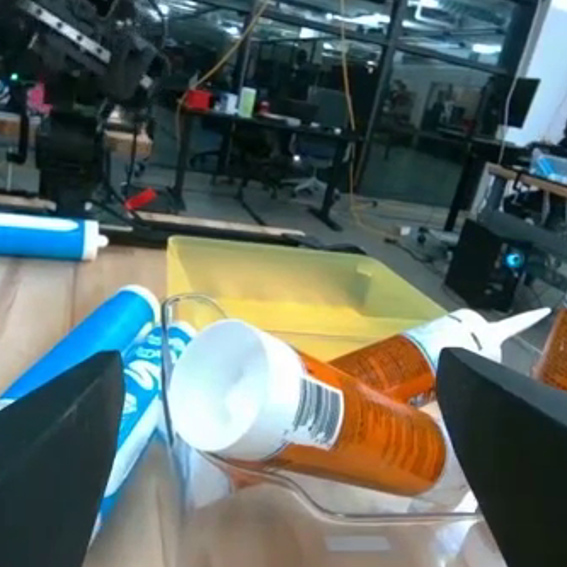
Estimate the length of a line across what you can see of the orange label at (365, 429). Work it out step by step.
True span ≈ 3.9 cm
Endpoints: (349, 482), (377, 393)
Span in pixels = √((377 − 349)² + (482 − 393)²) = 93 px
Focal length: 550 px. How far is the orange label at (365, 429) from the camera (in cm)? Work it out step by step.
Distance from the camera = focal length × true span ÷ span in pixels = 550 × 3.9 ÷ 93 = 23.1 cm
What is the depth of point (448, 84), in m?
4.822
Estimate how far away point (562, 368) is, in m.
0.268
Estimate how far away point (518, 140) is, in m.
3.807
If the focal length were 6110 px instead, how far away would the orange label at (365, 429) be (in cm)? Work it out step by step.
Distance from the camera = focal length × true span ÷ span in pixels = 6110 × 3.9 ÷ 93 = 256.2 cm
